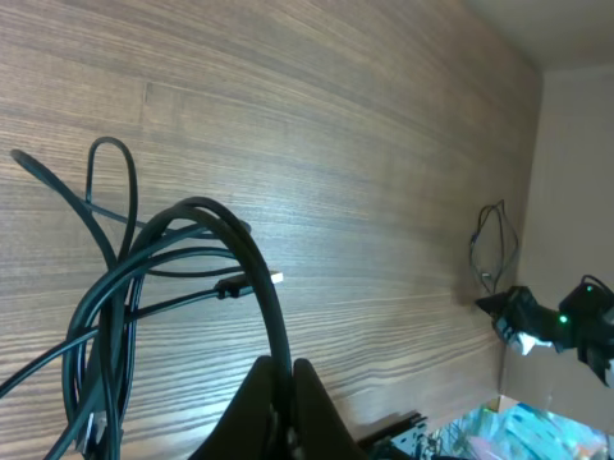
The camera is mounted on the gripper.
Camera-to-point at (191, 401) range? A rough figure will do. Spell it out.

forty-three centimetres

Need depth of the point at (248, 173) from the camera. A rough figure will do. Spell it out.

forty-five centimetres

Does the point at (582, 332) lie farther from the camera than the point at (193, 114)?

yes

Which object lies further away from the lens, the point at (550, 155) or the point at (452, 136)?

the point at (550, 155)

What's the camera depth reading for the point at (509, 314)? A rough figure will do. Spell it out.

seventy-nine centimetres

